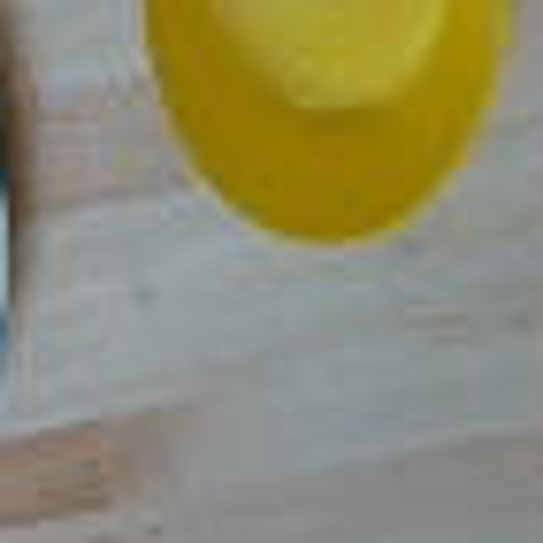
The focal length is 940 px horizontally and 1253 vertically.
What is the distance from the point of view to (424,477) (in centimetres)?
42.1

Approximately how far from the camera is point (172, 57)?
33.8cm

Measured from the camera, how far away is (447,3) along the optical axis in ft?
1.121

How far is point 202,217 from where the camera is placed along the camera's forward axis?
15.22 inches

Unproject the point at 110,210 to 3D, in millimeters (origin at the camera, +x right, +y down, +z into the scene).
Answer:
(-65, -19, 388)

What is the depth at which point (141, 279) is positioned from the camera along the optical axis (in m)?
0.398

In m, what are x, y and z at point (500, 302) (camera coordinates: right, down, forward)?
(0.096, 0.010, 0.388)

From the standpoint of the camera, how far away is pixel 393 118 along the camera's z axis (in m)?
0.352

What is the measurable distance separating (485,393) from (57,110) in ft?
0.649

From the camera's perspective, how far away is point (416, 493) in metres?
0.424

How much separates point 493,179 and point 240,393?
0.129 metres

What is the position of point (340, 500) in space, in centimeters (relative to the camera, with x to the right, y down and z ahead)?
(3.1, 7.8, 42.9)

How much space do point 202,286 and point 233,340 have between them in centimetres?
2.2

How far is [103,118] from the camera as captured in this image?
14.76 inches

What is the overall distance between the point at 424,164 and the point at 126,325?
142mm

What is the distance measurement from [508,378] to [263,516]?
12.0 cm

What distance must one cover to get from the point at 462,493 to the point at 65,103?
21.3 centimetres

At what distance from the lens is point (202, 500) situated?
434 mm
